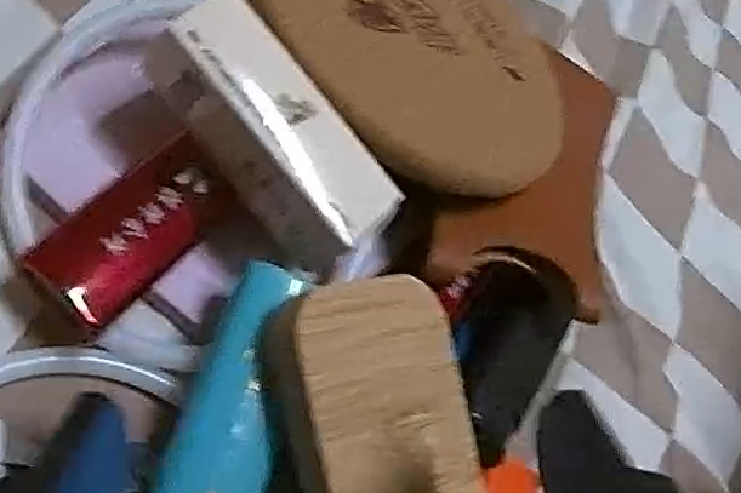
Question: If the wrist rolled 180 degrees so the camera is upside down, would the red tube show up to the right or left of the wooden block near column 381, row 424?
1: left
2: right
Answer: 2

Question: Sweeping a vertical line from the image's left edge toward its right, would it reach the red tube before the wooden block near column 381, row 424?
1: no
2: yes
Answer: 2

Question: Trimming the image upward from its lower edge, which of the red tube or the wooden block near column 381, row 424 is the first to be trimmed off?
1: the red tube
2: the wooden block
Answer: 2

